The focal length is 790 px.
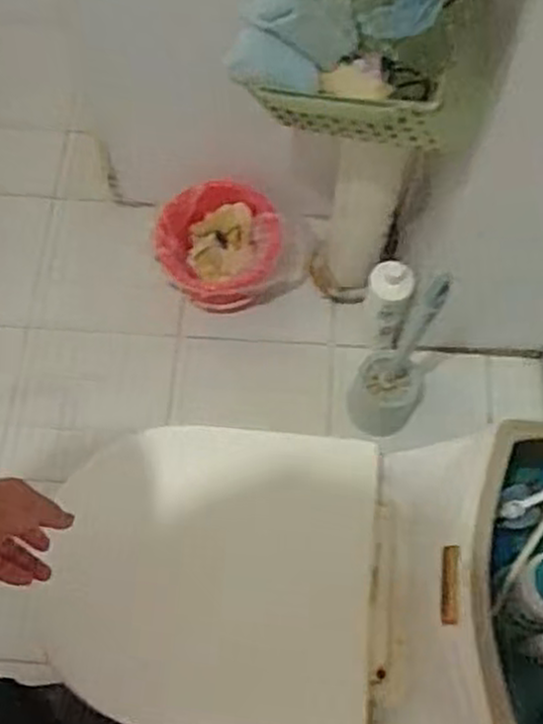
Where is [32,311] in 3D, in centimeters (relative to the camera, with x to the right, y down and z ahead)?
(-49.8, -10.6, 163.7)

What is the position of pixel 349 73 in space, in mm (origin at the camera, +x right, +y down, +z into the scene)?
(98, -362, 974)

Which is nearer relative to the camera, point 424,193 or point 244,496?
point 244,496

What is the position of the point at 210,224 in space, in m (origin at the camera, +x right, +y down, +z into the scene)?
(-0.119, -0.267, 1.514)

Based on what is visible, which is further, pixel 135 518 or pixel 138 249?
pixel 138 249

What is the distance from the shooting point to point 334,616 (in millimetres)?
1058

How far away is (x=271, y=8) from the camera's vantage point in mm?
906

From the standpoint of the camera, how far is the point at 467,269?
1416 millimetres

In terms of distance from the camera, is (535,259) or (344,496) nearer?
(344,496)

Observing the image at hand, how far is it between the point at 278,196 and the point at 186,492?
846 millimetres

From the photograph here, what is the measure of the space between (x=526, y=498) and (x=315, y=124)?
519mm

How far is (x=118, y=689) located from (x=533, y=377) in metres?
0.966

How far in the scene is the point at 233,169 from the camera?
1.799 metres

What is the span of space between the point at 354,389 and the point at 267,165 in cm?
55.2

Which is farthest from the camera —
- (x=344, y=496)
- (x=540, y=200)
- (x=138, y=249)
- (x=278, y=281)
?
(x=138, y=249)

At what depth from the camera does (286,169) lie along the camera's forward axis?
5.409ft

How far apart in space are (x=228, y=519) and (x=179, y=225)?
65.2 cm

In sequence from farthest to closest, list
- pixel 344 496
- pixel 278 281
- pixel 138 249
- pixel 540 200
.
pixel 138 249
pixel 278 281
pixel 540 200
pixel 344 496

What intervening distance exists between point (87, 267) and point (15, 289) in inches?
6.44

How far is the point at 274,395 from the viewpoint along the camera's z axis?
157.4 cm

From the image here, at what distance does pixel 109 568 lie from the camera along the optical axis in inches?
43.88

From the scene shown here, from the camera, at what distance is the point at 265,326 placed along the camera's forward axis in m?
1.618

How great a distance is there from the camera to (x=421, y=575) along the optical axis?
99.6 cm
